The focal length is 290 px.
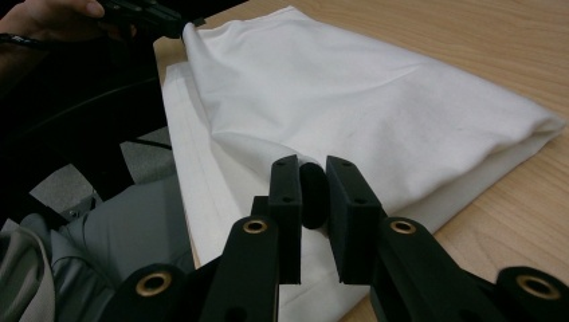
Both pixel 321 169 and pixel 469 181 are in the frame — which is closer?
pixel 321 169

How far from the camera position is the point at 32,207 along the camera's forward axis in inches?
45.23

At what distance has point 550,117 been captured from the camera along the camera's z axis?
14.9 centimetres

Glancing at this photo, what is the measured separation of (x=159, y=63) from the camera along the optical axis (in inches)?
16.48

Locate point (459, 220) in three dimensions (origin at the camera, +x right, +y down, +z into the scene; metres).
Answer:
(0.083, 0.028, 0.136)

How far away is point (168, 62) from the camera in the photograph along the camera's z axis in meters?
0.411

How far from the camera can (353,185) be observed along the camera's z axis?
8.0 cm

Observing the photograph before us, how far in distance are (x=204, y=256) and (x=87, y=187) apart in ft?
5.434

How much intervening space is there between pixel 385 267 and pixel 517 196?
11.4cm

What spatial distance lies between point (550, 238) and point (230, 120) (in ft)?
0.630

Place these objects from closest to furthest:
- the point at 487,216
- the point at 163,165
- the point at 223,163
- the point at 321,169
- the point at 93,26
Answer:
the point at 321,169, the point at 487,216, the point at 223,163, the point at 93,26, the point at 163,165

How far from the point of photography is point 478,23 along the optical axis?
265 millimetres

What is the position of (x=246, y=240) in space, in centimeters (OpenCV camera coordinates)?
(-0.8, 1.7, 6.3)

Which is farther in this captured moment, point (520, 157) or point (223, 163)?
point (223, 163)

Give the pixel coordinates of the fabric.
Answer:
(375, 101)

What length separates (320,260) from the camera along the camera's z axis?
4.87 inches

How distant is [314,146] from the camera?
6.45 inches

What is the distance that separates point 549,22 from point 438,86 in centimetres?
16.3
